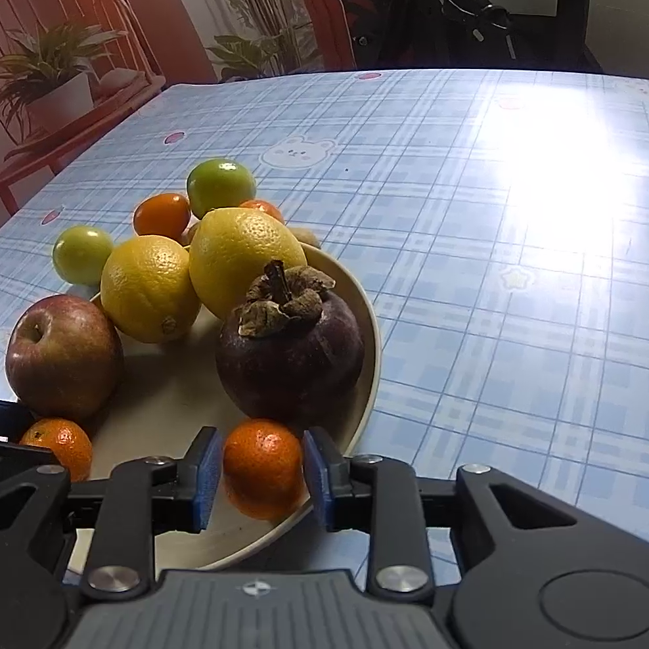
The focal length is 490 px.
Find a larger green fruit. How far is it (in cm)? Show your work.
Location: (218, 181)
Edges: (188, 194), (251, 173)
Size in the image = sqrt((251 - 188)^2 + (194 - 173)^2) = 66 px
Real size ≈ 4.7 cm
Distance = focal length * real size / size in the image = 490 * 4.7 / 66 = 34.9 cm
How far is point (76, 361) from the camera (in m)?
0.232
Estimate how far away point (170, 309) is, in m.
0.250
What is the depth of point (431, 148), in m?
0.335
